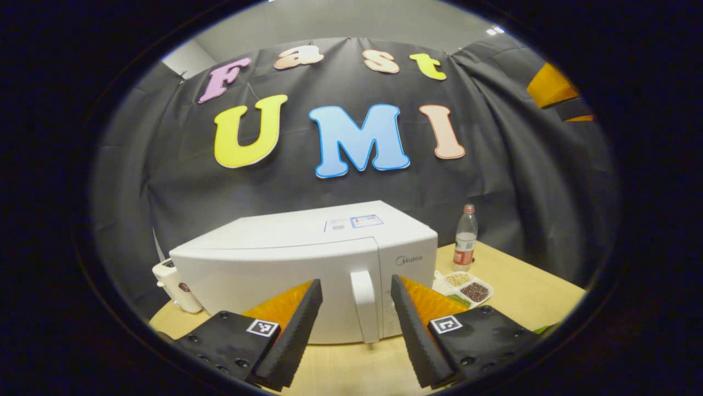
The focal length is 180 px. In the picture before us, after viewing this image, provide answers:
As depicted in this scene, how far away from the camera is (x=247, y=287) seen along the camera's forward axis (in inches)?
6.90

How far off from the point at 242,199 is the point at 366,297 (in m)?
0.58

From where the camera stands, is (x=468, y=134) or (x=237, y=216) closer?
(x=237, y=216)

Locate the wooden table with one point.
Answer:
(522, 286)

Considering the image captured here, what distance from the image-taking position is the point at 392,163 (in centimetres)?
61.6

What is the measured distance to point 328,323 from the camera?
19.4 centimetres

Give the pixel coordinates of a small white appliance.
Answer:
(176, 284)

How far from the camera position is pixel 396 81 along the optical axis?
2.011 ft

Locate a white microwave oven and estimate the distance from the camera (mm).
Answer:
(307, 258), 174 mm

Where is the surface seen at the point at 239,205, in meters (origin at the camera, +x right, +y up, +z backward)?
(-0.410, -0.015, -0.545)

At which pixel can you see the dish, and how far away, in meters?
[465, 287], 0.328 meters

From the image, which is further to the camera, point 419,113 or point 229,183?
point 419,113

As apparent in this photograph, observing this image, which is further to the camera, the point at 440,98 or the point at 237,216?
the point at 440,98

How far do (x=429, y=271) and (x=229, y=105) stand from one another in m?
0.93

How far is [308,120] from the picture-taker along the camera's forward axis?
57.6 cm

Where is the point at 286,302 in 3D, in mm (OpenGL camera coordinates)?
(-46, -80, -98)

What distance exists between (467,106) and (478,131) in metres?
0.17

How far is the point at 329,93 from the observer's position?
0.58 meters

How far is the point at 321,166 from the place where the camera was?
58.8 cm

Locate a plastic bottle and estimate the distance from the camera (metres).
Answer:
(465, 236), 0.391 metres

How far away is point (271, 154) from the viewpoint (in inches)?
22.07

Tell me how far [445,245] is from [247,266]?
29.07 inches
